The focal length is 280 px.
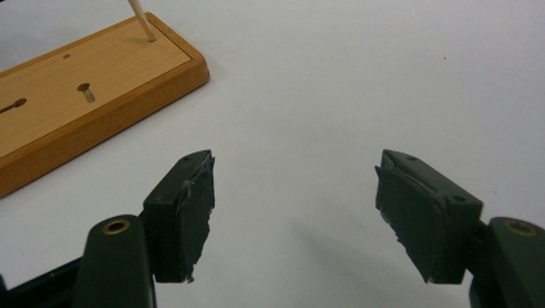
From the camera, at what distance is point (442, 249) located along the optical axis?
68 mm

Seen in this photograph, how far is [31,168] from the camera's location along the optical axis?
0.180 metres

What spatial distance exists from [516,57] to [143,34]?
30.0cm

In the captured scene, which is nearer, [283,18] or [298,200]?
[298,200]

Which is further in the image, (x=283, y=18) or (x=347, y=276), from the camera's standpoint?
(x=283, y=18)

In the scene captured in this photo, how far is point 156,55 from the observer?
0.222 metres

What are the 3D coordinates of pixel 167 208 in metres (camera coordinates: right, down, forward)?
(-0.025, 0.013, 0.067)

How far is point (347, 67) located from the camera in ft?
0.725

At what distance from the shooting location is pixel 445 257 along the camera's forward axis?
0.069 metres

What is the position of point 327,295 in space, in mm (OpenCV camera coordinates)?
(25, 65, 127)

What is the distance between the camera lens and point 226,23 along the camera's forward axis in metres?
0.283

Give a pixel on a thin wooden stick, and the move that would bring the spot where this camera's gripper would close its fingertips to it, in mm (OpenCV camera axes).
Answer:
[142,21], offset (-112, -111, 107)

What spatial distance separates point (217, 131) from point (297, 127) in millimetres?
55

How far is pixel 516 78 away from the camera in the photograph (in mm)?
194

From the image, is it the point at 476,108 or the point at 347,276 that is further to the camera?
the point at 476,108

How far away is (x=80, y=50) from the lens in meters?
0.240

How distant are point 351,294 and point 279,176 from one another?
73mm

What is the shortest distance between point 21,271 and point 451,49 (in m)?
0.323
